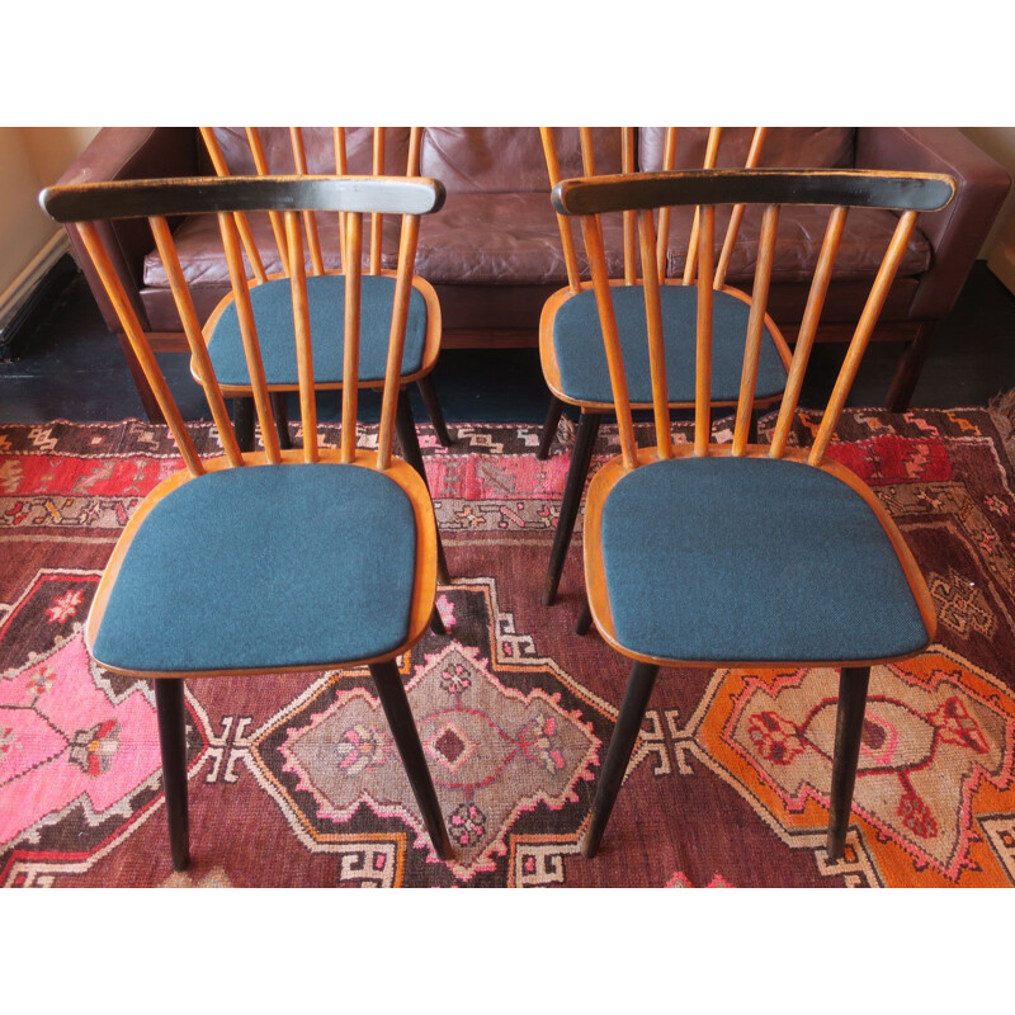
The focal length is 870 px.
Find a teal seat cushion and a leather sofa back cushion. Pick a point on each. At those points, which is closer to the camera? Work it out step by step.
Teal seat cushion: at (751, 565), depth ≈ 95.4 cm
Leather sofa back cushion: at (740, 142), depth ≈ 192.4 cm
Depths: 95.4 < 192.4
Closer to the camera: teal seat cushion
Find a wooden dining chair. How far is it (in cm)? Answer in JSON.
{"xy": [270, 506], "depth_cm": 101.8}
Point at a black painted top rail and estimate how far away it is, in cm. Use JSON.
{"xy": [756, 188], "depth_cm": 95.6}
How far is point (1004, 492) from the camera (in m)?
1.653
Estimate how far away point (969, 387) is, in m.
1.941
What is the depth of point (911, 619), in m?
0.913
